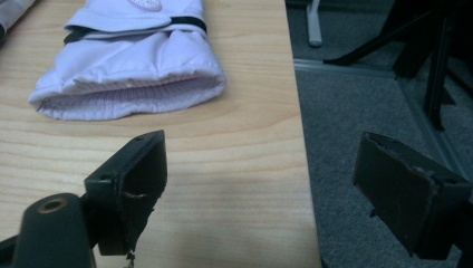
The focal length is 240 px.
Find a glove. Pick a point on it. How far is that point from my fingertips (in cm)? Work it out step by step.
Where the fingertips would meet: at (255, 148), depth ~ 11.2 cm
Glove: at (136, 65), depth ~ 14.6 cm
Forward = object depth - fingertip depth = 14.6 - 11.2 = 3.4 cm
Right of the fingertips ~ -6.9 cm
Down from the fingertips ~ -4.8 cm
Straight-line distance = sqrt(forward**2 + right**2 + down**2) = sqrt(3.4**2 + (-6.9)**2 + (-4.8)**2) = 9.1 cm
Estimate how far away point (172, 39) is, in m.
0.165
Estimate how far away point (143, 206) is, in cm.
7.6
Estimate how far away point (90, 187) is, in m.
0.061
